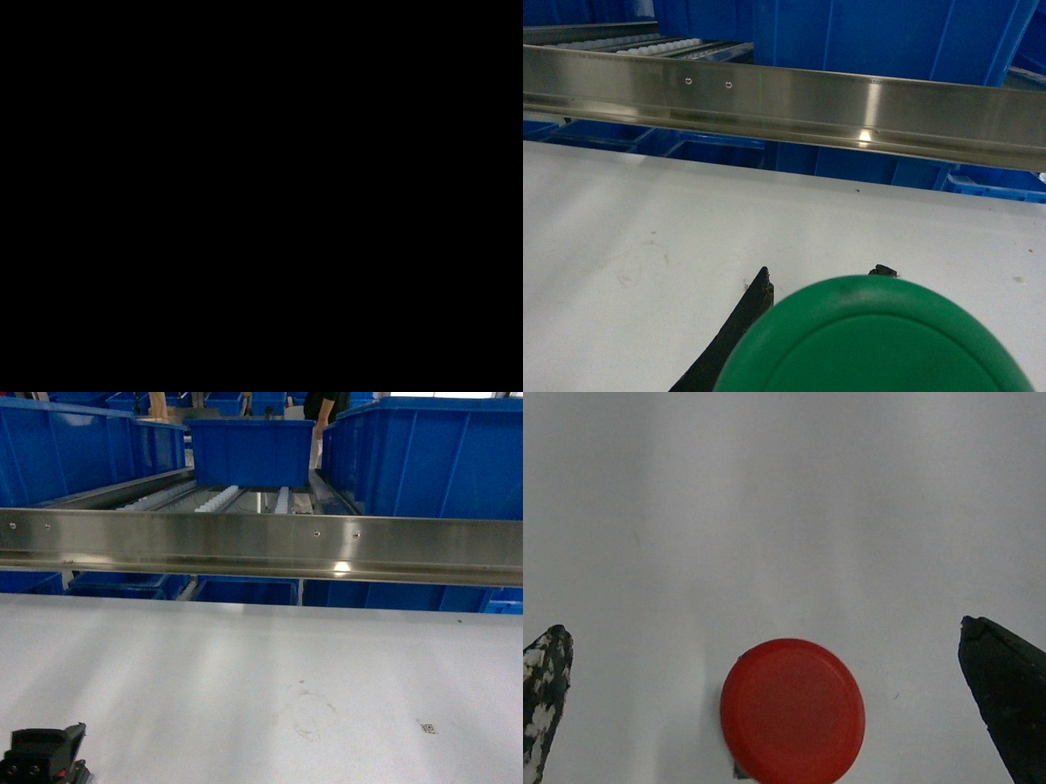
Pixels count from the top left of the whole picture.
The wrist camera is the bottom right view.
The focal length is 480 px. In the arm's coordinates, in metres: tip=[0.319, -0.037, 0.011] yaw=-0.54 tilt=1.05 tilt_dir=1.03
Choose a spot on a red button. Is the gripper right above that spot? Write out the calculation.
Red button: pixel (793, 714)
Where the gripper would land: (762, 675)
Gap right in the picture ~ 0.008 m
Gap up in the picture ~ -0.010 m
Picture right, in the arm's axes = (cos(yaw), sin(yaw)) = (cos(-0.54), sin(-0.54)) = (0.858, -0.514)
Picture up, in the arm's axes = (-sin(yaw), cos(yaw)) = (0.514, 0.858)
Move = gap right * picture right + gap up * picture up = 0.008 * (0.858, -0.514) + (-0.010) * (0.514, 0.858) = (0.002, -0.013) m
Target = tip + move = (0.319, -0.037) + (0.002, -0.013) = (0.321, -0.050) m
Distance to move = sqrt(0.002**2 + (-0.013)**2) = 0.013 m
Lined up (within 0.02 m)? 0.013 < 0.02, so yes
